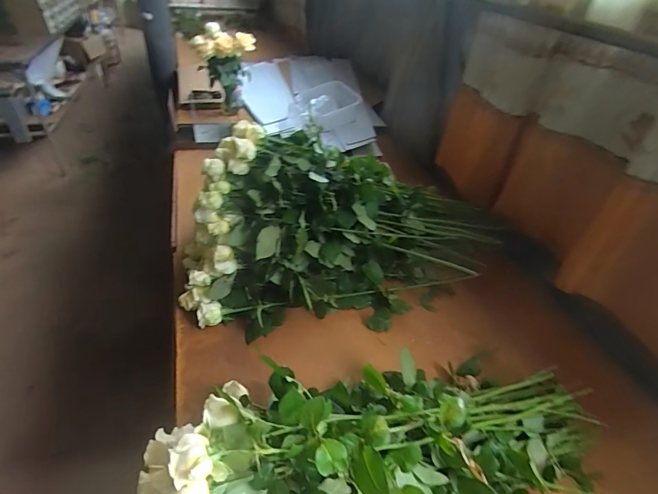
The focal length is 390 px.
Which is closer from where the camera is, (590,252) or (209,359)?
(209,359)

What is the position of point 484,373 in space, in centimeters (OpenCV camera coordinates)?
(31.2, 25.5, 78.7)

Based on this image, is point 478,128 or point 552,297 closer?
point 552,297

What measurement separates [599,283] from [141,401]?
1757 mm

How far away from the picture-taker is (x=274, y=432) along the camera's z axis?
484mm

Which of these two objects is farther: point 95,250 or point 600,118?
point 95,250

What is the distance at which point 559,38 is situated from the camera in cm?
93.6

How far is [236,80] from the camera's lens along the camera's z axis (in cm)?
165.3

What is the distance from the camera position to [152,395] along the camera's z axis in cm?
172.6

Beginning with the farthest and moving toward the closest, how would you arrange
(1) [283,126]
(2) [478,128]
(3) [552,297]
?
(1) [283,126] → (2) [478,128] → (3) [552,297]

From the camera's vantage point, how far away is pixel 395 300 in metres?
0.917

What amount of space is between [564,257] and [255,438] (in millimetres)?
833

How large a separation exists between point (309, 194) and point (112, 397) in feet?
4.681

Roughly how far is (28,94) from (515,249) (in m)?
2.501

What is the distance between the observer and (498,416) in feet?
2.026

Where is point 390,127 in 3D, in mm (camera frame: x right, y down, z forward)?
(274, -529, 1713)

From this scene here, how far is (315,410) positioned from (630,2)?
981mm

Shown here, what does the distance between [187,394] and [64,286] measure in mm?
1439

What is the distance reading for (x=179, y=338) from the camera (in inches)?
31.39

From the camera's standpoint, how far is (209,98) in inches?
70.07

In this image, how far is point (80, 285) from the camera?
1799 mm

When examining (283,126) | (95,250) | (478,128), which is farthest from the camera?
(95,250)

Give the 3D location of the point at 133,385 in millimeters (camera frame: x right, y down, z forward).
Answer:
(-878, 622, 1737)
